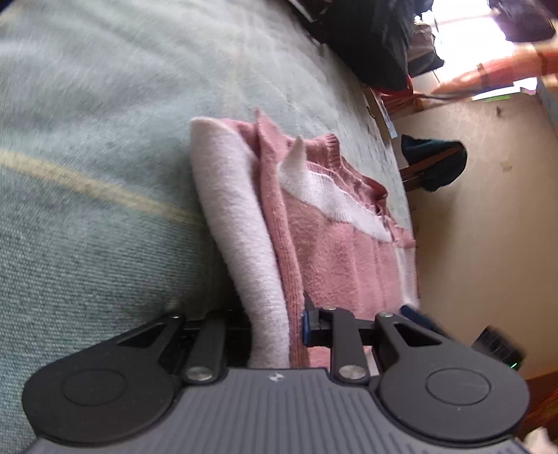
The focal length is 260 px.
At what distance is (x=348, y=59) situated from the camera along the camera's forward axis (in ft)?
1.796

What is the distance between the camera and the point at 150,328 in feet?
0.256

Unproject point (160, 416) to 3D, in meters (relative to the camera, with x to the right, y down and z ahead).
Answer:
(-0.026, 0.040, 0.043)

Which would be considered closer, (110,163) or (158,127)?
(110,163)

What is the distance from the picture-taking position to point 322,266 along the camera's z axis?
6.63 inches

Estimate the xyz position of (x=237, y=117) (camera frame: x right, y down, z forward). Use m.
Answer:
(-0.025, -0.076, 0.156)

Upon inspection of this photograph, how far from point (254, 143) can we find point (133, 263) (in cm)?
7.9

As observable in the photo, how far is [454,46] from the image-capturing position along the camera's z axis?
1.416 metres

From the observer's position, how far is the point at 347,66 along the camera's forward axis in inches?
23.28

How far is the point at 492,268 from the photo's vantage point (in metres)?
1.277

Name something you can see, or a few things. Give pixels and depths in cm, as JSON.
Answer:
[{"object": "pale green bedspread", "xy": [97, 104], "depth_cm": 7.9}]

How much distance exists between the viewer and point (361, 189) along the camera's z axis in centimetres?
32.8

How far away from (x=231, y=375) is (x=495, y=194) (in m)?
2.011

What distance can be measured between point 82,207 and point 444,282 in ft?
6.215

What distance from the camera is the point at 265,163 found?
0.121m

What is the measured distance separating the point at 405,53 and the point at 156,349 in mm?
799

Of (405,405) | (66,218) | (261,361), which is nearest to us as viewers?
(405,405)

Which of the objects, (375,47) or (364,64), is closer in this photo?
(375,47)
